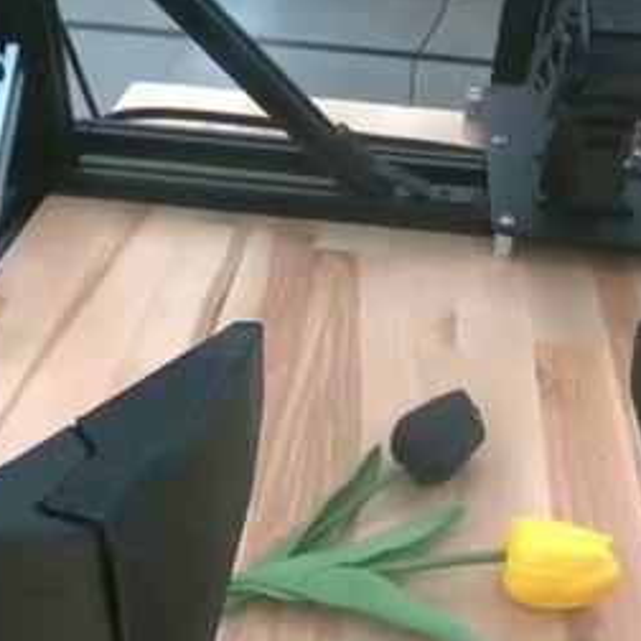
To pick up the dark tulip near <441, 433>, how wide is it across in inches? Leave out the unit.
1.8

To pick up the yellow tulip near <558, 563>, how wide is it across in inches? Leave out the unit.
1.7

Range to the yellow tulip near <558, 563> in inches? Leave out the unit.
12.5

If I'm looking through this camera, how far away is the dark tulip near <441, 433> in inches? Leave out the unit.
14.6

